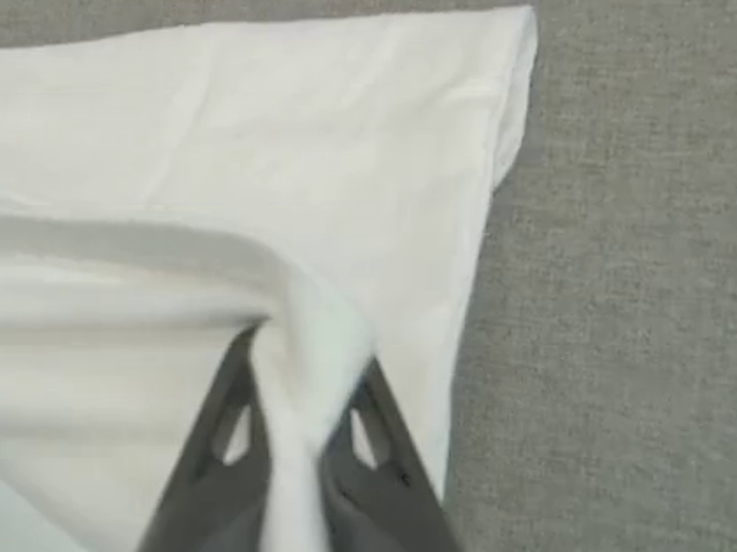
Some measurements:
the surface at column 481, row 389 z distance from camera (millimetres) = 182
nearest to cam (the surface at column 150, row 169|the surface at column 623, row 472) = surface at column 623, row 472
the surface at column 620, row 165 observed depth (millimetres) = 196
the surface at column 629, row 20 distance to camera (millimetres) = 212
